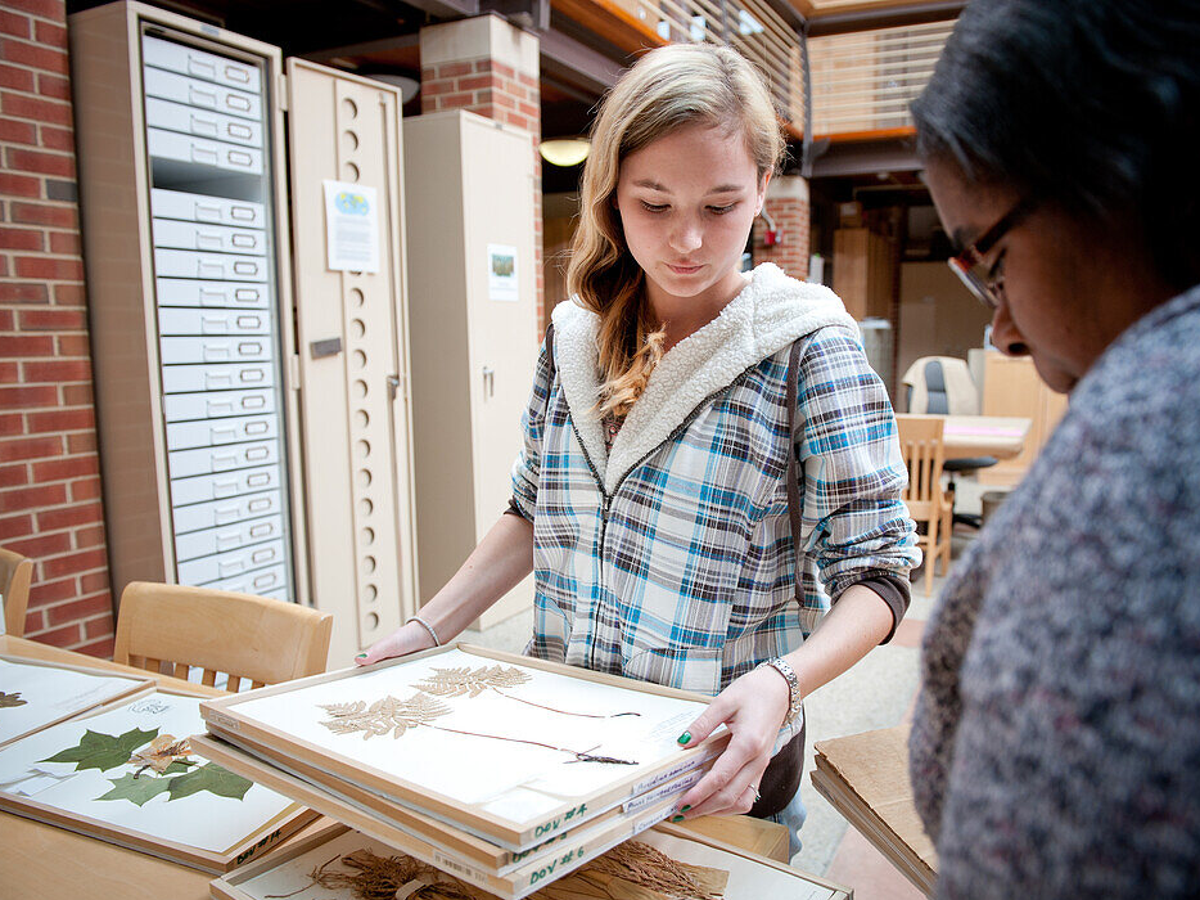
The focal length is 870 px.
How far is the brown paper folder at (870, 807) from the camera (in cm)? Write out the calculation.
Edge pixels: (893, 727), (929, 899)
True size ≈ 21.5 cm
Apparent size = √((929 − 893)² + (899 − 727)²) = 176 px
Depth = focal length × true size / apparent size = 870 × 21.5 / 176 = 106.3 cm
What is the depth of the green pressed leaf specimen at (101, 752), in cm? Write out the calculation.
Edge pixels: (45, 760), (158, 729)
True size ≈ 15.0 cm
Apparent size = √((158 − 45)² + (760 − 729)²) = 117 px
Depth = focal length × true size / apparent size = 870 × 15.0 / 117 = 111.5 cm
